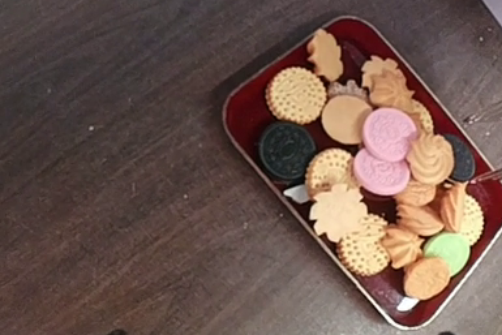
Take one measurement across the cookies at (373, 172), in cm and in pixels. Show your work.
Physical size ≈ 4.3 cm
Endpoints: (353, 166), (407, 182)
Size in pixels = sqrt((407 - 353)^2 + (182 - 166)^2) = 56 px
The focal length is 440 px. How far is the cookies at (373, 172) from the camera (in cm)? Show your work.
Depth = focal length * physical size / size in pixels = 440 * 4.3 / 56 = 33.8 cm
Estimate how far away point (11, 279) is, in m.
0.271
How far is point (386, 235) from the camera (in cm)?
32.9
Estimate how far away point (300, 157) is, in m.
0.333
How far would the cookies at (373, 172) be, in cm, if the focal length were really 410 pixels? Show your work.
Depth = focal length * physical size / size in pixels = 410 * 4.3 / 56 = 31.5 cm
